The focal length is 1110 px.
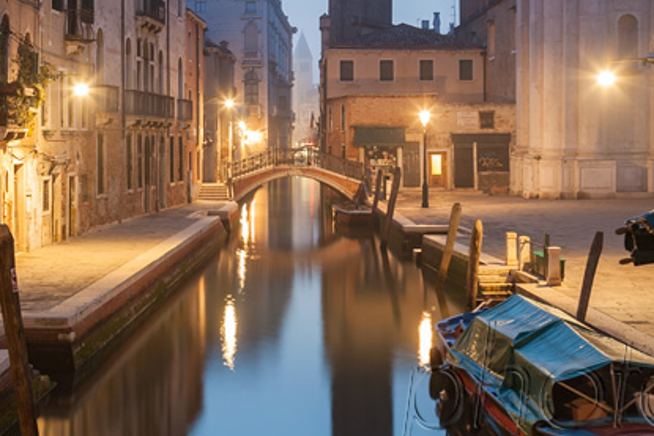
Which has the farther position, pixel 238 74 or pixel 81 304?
pixel 238 74

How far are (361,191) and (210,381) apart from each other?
23.2 m

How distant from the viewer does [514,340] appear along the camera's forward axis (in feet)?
39.3

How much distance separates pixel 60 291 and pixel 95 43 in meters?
12.5

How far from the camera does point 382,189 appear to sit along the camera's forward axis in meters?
39.7

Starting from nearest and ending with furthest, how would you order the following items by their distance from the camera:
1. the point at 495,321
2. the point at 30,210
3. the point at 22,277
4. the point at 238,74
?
1. the point at 495,321
2. the point at 22,277
3. the point at 30,210
4. the point at 238,74

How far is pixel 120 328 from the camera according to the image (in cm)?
1692

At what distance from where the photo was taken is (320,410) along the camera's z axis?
14.8m

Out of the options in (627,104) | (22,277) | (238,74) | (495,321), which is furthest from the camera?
(238,74)

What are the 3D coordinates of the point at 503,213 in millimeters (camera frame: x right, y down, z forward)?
(5070, -155, 32385)

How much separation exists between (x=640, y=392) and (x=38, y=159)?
14.6 meters

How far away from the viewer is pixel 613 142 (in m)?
37.1

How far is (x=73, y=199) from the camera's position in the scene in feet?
82.9

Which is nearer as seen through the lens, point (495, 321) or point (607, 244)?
point (495, 321)

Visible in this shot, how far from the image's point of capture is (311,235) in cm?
3791

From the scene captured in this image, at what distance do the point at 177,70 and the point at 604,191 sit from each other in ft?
49.1

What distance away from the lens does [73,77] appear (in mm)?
25332

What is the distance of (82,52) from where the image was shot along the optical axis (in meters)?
26.1

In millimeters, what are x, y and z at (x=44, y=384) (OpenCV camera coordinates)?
(-3285, 1941, 12796)

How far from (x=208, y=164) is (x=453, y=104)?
10641 millimetres

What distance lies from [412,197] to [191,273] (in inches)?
735

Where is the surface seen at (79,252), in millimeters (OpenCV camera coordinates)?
(-4901, 684, 21707)

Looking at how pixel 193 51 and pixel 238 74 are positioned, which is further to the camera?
pixel 238 74
